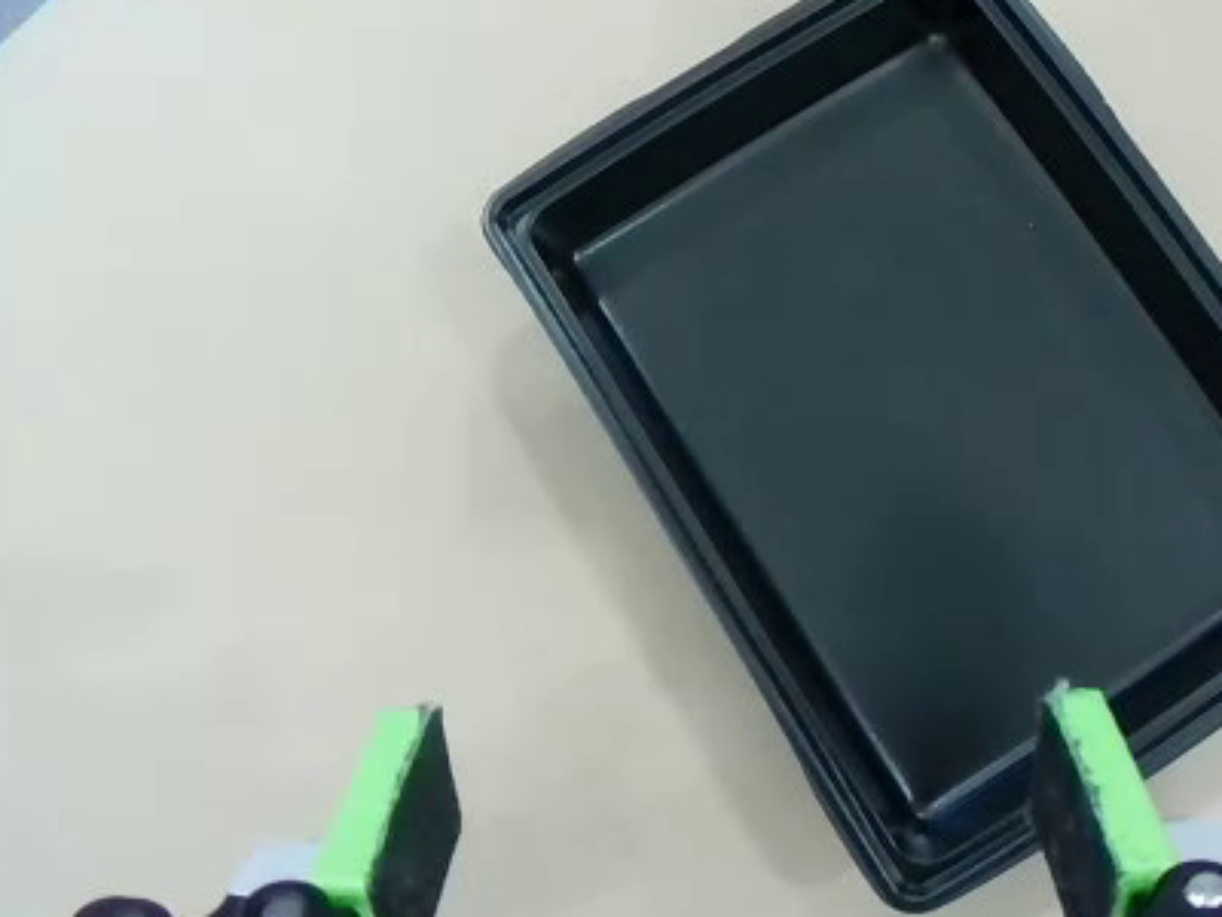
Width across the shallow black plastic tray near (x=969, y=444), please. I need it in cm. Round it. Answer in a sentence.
Width-wise, the shallow black plastic tray near (x=969, y=444) comes in at 13 cm.
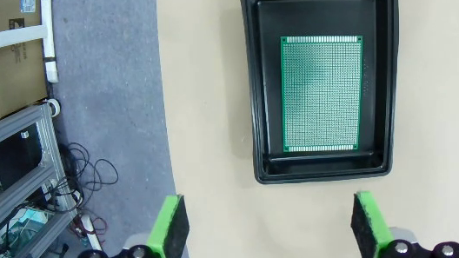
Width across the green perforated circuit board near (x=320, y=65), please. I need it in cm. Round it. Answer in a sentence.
Width-wise, the green perforated circuit board near (x=320, y=65) comes in at 8 cm.
